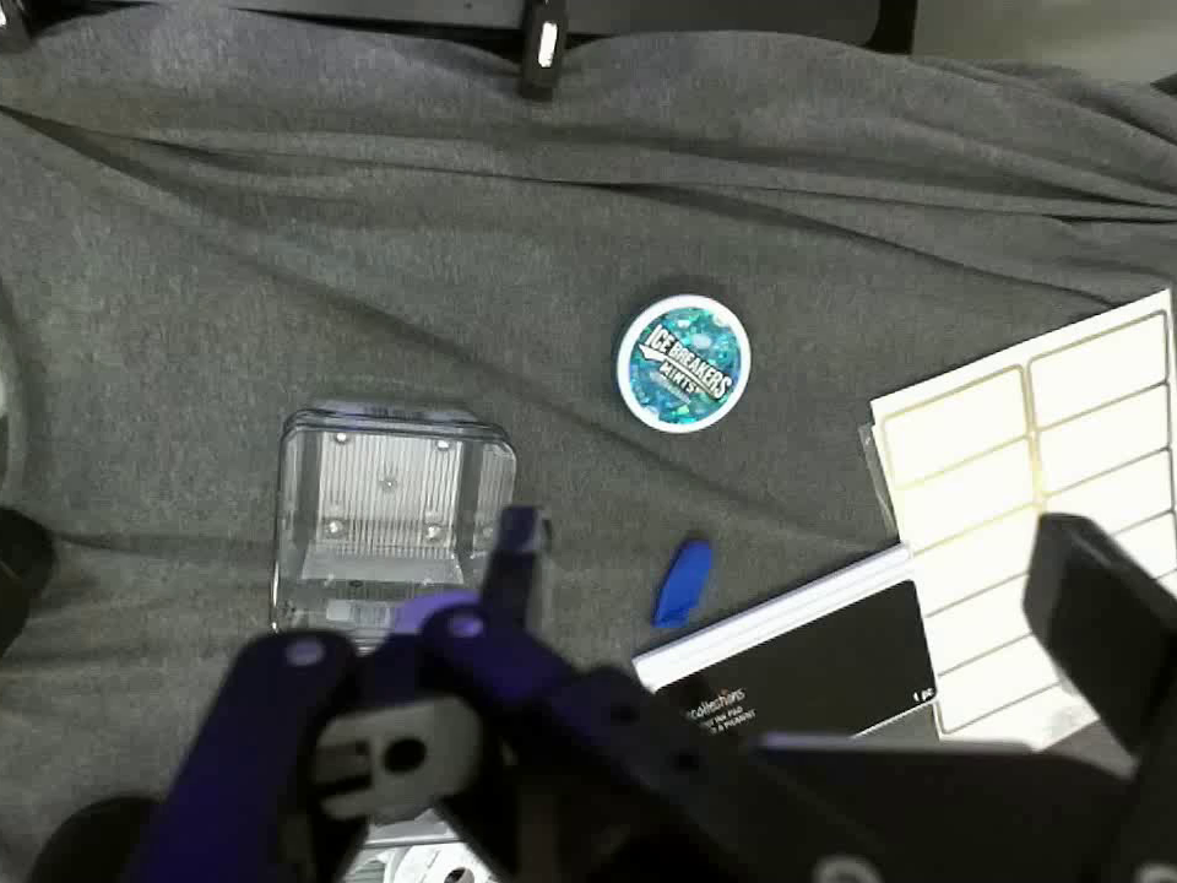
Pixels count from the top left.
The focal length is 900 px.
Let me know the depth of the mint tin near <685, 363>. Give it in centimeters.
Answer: Around 49.8 centimeters
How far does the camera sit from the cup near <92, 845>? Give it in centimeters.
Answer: Around 46.1 centimeters
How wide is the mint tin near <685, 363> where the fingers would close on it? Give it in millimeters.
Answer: Around 77 millimeters
